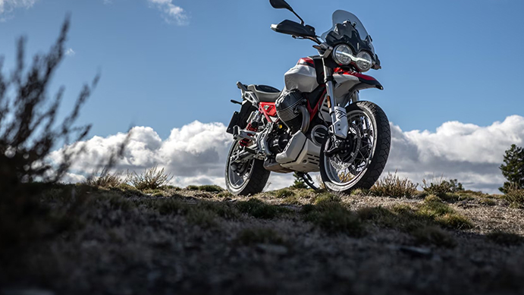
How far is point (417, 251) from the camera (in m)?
3.58
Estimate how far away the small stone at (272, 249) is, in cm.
335.7
